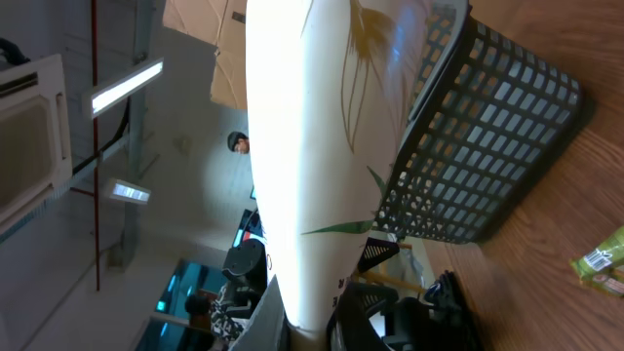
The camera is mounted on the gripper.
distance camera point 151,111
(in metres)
4.36 meters
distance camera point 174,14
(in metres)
0.88 meters
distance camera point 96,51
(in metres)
3.63 meters
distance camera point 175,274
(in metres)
5.38 meters
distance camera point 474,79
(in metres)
0.44 meters
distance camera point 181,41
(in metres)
3.99 meters
